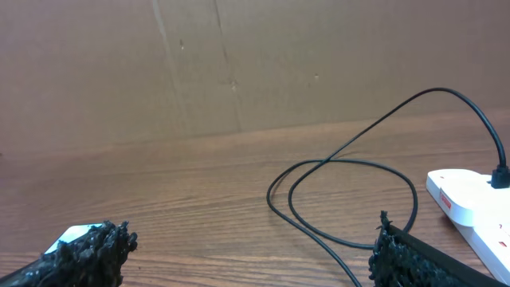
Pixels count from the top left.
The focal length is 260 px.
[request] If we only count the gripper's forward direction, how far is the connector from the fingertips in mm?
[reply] The connector is 144 millimetres ahead.
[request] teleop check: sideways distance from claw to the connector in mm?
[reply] Looks like 243 millimetres to the right.
